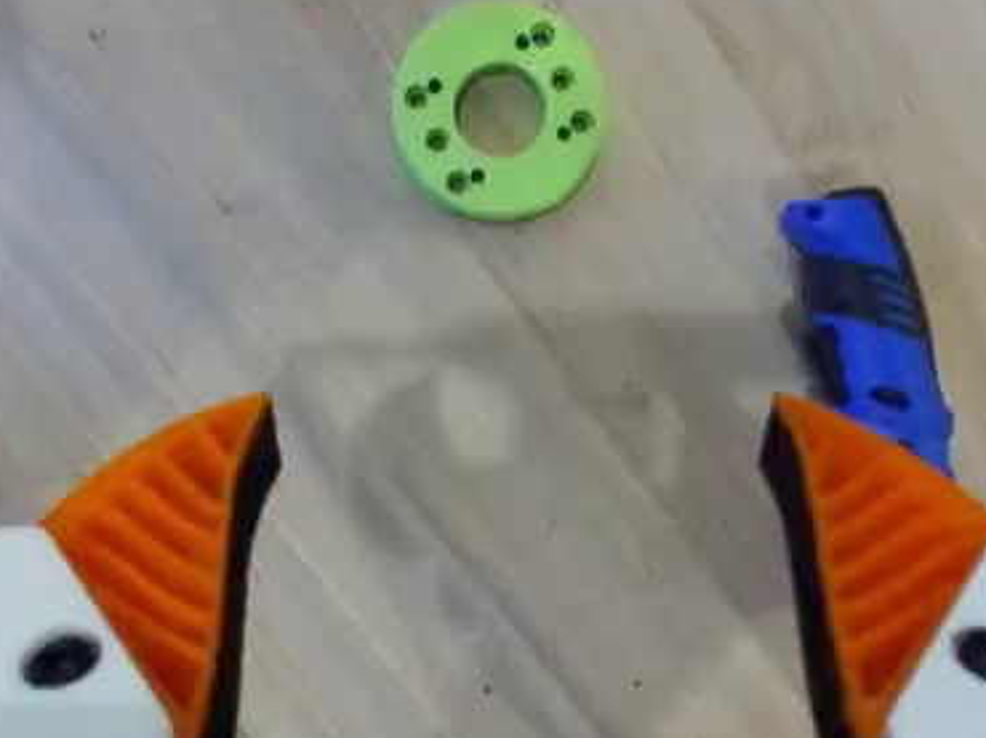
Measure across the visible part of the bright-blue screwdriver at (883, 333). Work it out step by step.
Real size: about 5.3 cm
Endpoints: (805, 352), (927, 323)
Size in pixels = sqrt((927 - 805)^2 + (352 - 323)^2) = 125 px
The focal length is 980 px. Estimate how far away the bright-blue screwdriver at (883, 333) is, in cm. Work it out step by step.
Depth = focal length * real size / size in pixels = 980 * 5.3 / 125 = 41.6 cm
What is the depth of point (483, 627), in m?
0.450
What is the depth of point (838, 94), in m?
0.424
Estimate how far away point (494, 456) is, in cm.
43.9
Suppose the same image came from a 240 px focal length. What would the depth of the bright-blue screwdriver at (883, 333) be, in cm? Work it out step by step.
Depth = focal length * real size / size in pixels = 240 * 5.3 / 125 = 10.2 cm
